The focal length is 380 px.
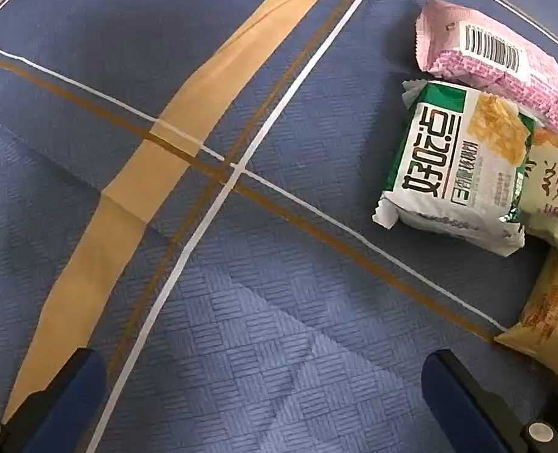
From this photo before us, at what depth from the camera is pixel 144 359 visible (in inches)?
5.24

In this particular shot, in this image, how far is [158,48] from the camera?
0.175 metres

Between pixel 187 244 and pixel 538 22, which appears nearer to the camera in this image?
pixel 187 244

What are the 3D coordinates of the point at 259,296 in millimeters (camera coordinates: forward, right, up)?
(143, -7, -27)

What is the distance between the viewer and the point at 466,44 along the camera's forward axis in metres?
0.150

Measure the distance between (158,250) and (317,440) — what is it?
0.323 ft

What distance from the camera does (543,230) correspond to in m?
0.137

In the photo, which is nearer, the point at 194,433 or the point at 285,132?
the point at 194,433

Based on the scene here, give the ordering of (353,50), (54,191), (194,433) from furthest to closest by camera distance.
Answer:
(353,50) > (54,191) > (194,433)

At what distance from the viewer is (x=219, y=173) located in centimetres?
15.6

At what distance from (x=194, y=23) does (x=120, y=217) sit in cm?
11.4

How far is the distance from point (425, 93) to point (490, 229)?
64mm

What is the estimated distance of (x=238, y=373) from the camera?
0.441 ft

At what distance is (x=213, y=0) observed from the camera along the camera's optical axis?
0.187m

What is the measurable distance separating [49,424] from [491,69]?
0.215 m

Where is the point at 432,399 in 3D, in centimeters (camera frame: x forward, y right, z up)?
(9.7, 4.6, -5.0)

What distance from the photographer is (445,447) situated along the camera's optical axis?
0.130 metres

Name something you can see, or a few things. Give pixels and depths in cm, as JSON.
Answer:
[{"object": "green-and-white packet", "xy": [460, 164], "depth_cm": 13.3}]
